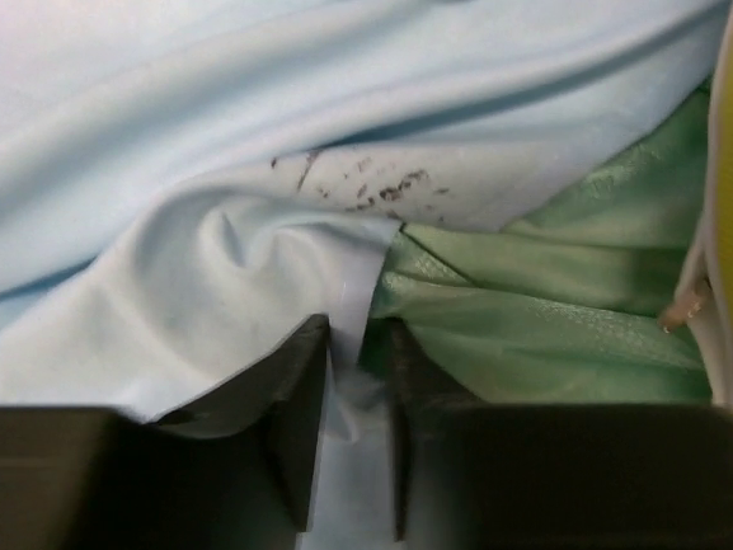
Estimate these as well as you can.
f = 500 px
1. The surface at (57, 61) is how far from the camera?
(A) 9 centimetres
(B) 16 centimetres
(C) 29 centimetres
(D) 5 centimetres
(B)
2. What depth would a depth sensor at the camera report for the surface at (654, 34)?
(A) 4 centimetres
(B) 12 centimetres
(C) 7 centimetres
(B)
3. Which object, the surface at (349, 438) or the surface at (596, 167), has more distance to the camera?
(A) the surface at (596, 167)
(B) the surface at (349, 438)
(B)
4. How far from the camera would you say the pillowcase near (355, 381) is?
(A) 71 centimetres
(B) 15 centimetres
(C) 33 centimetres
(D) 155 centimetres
(B)
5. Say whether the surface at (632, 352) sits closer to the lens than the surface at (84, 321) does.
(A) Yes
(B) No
(A)
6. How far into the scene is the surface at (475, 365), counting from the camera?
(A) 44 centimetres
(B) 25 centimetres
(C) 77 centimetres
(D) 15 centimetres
(D)
